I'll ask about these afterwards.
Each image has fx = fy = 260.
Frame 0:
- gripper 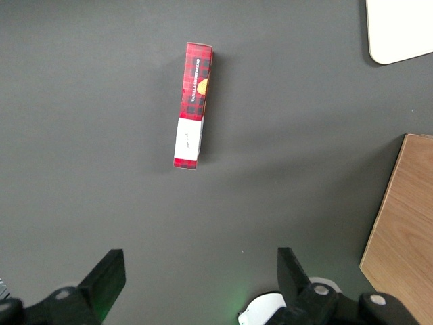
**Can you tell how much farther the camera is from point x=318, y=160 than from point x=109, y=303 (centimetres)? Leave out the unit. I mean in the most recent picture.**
45.6

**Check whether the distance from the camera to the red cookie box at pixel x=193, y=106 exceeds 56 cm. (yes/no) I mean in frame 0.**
No.

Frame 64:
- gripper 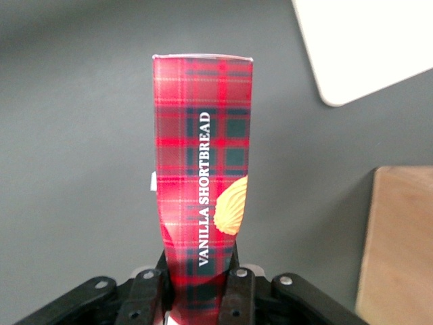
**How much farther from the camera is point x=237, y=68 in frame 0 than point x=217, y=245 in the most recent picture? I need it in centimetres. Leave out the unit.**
40.0

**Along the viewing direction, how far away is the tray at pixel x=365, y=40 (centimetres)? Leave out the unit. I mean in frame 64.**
47.4

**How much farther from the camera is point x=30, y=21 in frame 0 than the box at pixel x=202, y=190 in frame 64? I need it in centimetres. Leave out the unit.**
37.7

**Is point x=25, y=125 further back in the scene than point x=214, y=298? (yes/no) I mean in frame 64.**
Yes.

